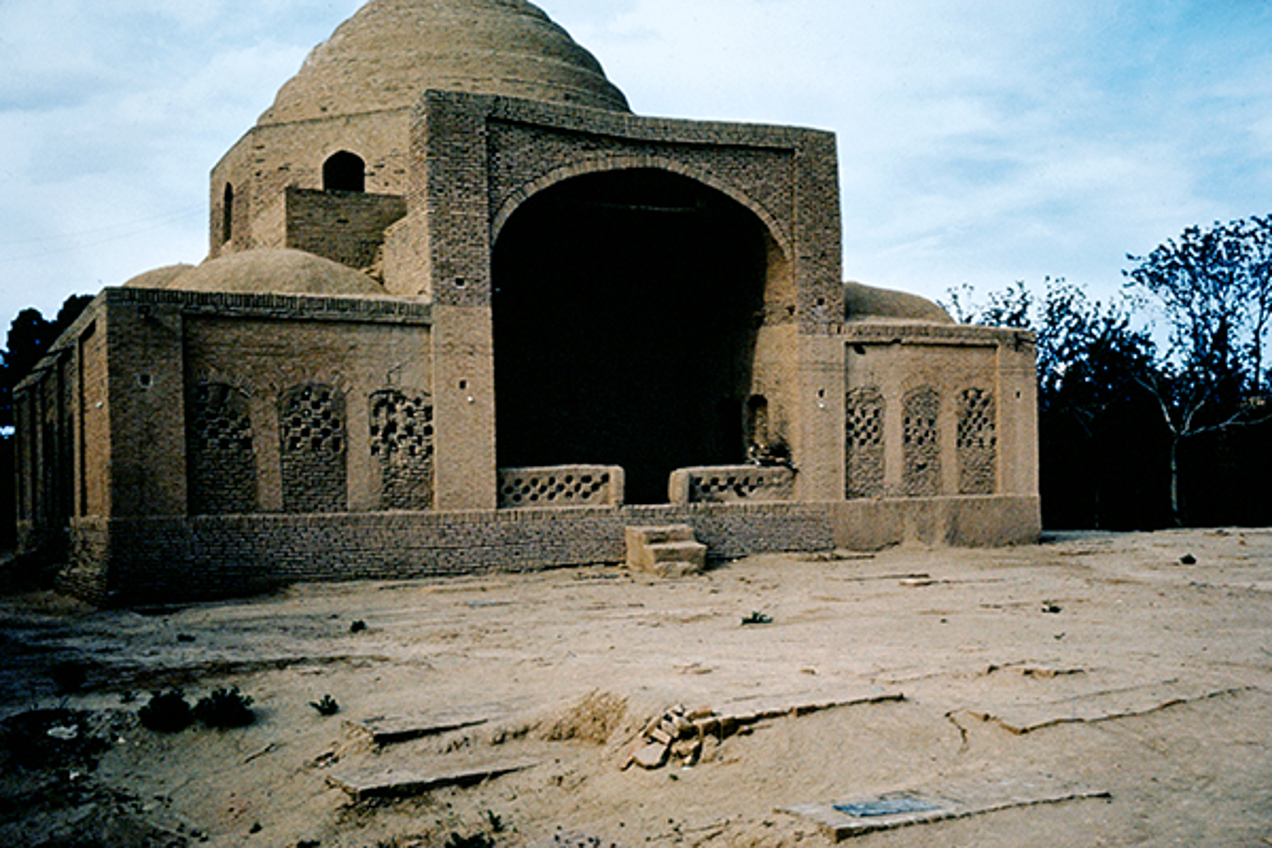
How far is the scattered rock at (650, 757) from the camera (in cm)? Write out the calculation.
Endpoints: (632, 755), (668, 754)
True size ≈ 20.1 cm
Apparent size = √((668 − 632)² + (755 − 754)²) = 36 px
Focal length ≈ 1160 px
Distance from the camera = focal length × true size / apparent size = 1160 × 20.1 / 36 = 647.7 cm
